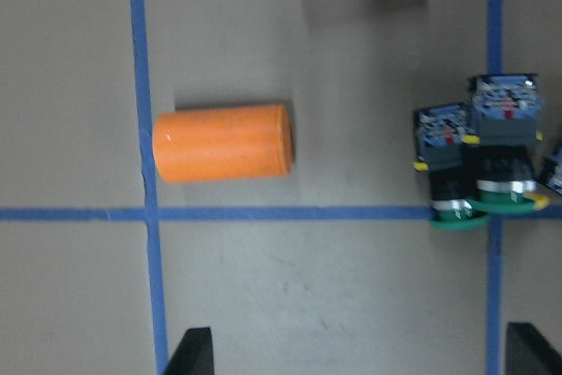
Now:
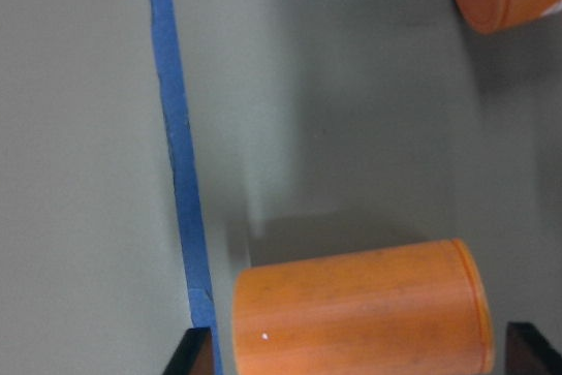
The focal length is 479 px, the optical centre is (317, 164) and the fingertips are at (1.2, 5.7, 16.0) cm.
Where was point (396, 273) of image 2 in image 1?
[242, 117]
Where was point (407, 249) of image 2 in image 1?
[251, 106]
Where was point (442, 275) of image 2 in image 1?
[262, 118]
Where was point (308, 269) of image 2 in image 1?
[198, 113]
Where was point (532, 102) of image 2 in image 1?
[337, 35]
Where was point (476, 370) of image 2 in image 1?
[274, 164]
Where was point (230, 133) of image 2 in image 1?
[169, 39]
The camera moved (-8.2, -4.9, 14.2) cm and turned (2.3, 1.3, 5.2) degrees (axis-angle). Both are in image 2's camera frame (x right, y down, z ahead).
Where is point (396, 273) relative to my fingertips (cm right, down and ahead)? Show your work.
Same point in image 1: (242, 117)
Lens distortion: small
Without the rotation = (242, 117) rotated by (-2.3, -1.3, -5.2) degrees = (228, 144)
Parallax in x = 228 - 396 = -168 px
Pixels from centre = 228 - 317 = -89 px
Depth = (focal length · move right - pixels from centre · move ahead) / parallax = (479 · (-8.2) - (-89) · 14.2) / (-168) = (-3927.8 - (-1263.8)) / (-168) = -2664 / (-168) = 15.9 cm
Right of the camera = (x - centre x) · depth / focal length = (396 - 317) · 15.9 / 479 = 2.6 cm
Down from the camera = (y - centre y) · depth / focal length = (273 - 164) · 15.9 / 479 = 3.6 cm
Offset = (right, down, depth) - fingertips = (2.6, 3.6, 15.9) - (1.2, 5.7, 16.0) = (1.4, -2.1, -0.1) cm
Between the fingers? no
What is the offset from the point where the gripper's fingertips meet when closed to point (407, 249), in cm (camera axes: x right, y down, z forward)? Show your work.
Same point in image 1: (251, 106)
Lens distortion: small
Without the rotation = (251, 106) rotated by (-2.3, -1.3, -5.2) degrees = (236, 132)
Parallax in x = 236 - 407 = -171 px
Pixels from centre = 236 - 317 = -81 px
Depth = (focal length · move right - pixels from centre · move ahead) / parallax = (479 · (-8.2) - (-81) · 14.2) / (-171) = (-3927.8 - (-1150.2)) / (-171) = -2777.6 / (-171) = 16.2 cm
Right of the camera = (x - centre x) · depth / focal length = (407 - 317) · 16.2 / 479 = 3.0 cm
Down from the camera = (y - centre y) · depth / focal length = (249 - 164) · 16.2 / 479 = 2.9 cm
Offset = (right, down, depth) - fingertips = (3.0, 2.9, 16.2) - (1.2, 5.7, 16.0) = (1.8, -2.8, 0.2) cm
Between the fingers? no
